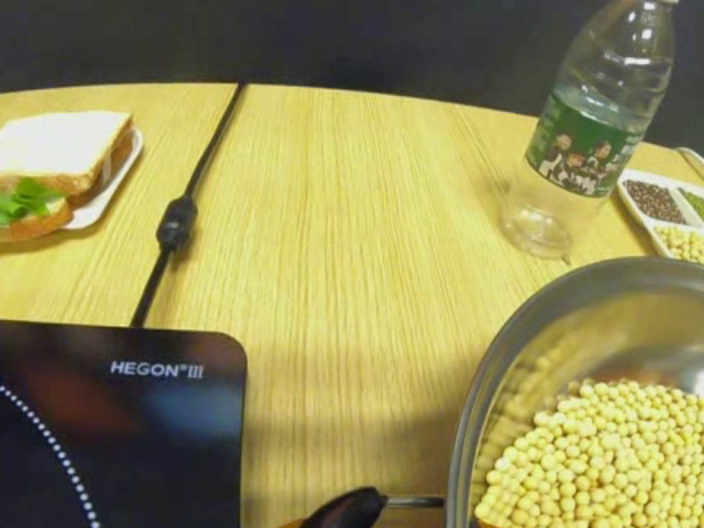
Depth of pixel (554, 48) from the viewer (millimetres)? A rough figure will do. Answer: About 468 millimeters from the camera.
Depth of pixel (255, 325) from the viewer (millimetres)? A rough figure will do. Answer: About 247 millimeters from the camera.
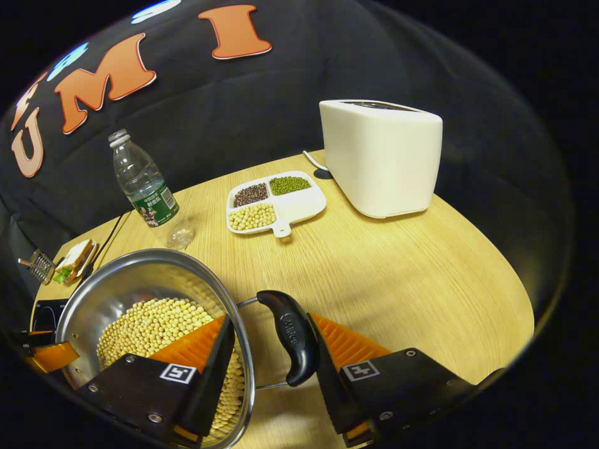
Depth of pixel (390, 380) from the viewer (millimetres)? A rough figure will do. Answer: About 53 millimeters from the camera.
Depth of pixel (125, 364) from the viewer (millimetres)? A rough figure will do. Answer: About 44 millimeters from the camera.
